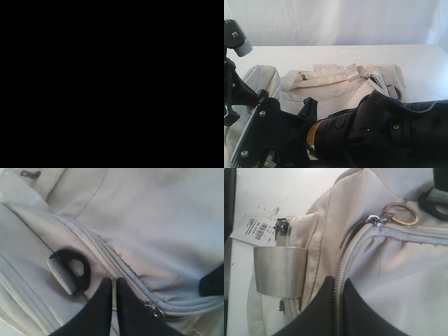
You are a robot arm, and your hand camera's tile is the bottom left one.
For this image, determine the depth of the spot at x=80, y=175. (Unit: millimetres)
296 millimetres
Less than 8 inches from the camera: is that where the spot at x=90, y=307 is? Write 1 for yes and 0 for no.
1
